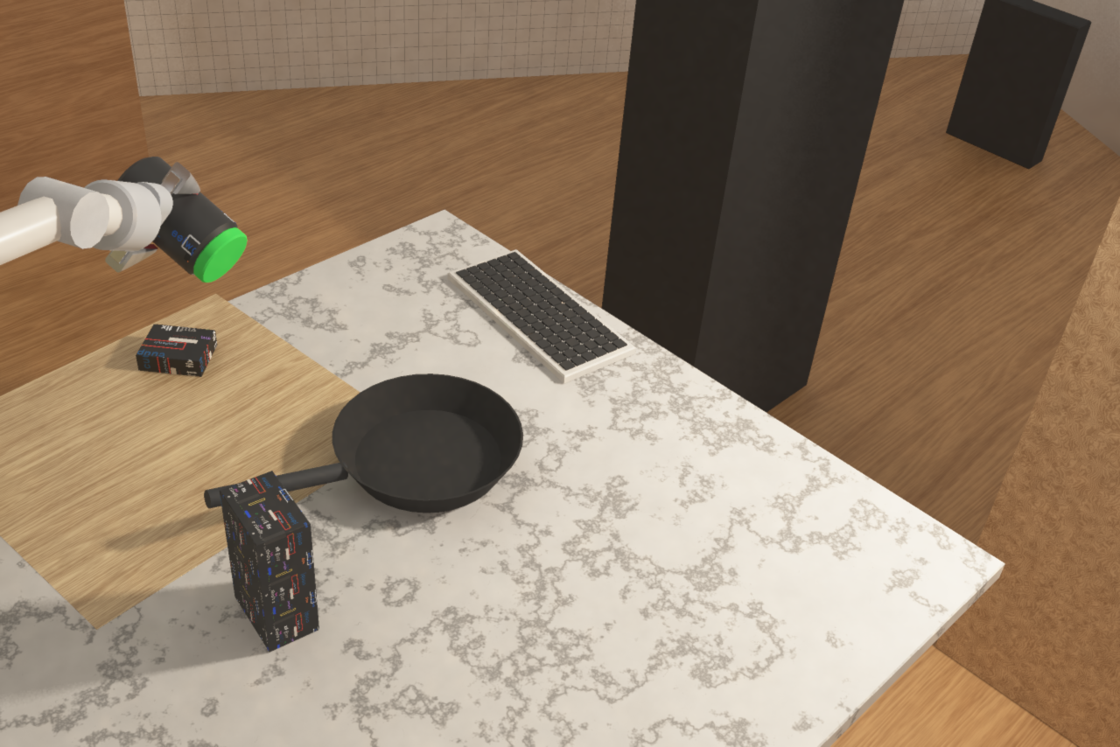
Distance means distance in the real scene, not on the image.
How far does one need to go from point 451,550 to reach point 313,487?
0.659 ft

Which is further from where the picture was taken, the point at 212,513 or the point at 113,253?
the point at 212,513

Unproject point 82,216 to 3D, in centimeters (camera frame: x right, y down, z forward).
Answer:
(-45.8, -15.1, 116.7)

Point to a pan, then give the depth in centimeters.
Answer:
[418, 443], 158.0 centimeters

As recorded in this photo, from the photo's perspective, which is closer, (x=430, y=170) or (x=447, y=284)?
(x=447, y=284)

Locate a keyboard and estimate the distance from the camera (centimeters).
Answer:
(542,315), 179.8 centimeters

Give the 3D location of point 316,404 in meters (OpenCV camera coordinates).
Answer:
(-0.327, 0.042, 1.632)

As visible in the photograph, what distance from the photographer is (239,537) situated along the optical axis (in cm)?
125.5

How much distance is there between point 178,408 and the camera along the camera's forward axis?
1.606 m

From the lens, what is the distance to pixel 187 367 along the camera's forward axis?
64.99 inches

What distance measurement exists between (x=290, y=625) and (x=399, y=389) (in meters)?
0.407

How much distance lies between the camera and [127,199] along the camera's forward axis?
4.098ft

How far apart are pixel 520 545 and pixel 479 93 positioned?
2.985 meters

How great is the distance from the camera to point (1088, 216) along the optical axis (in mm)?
3819

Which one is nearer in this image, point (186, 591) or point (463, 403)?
point (186, 591)

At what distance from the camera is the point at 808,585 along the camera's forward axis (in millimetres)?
1441

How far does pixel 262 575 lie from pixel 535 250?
90.19 inches

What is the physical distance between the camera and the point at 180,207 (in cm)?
137.7

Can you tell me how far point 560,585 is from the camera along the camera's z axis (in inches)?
55.67
